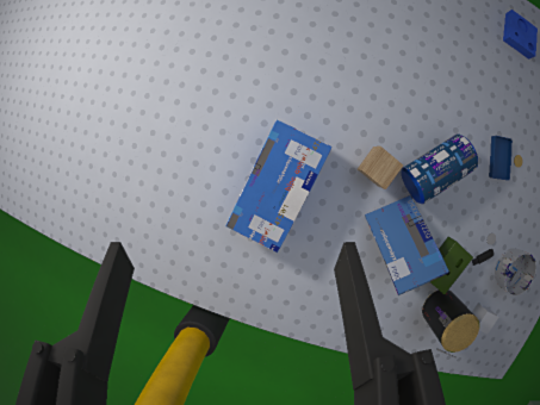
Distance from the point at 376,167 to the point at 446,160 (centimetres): 11.3
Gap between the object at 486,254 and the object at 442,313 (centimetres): 6.4
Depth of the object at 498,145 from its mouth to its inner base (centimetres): 1.1
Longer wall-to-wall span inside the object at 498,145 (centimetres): 7.4
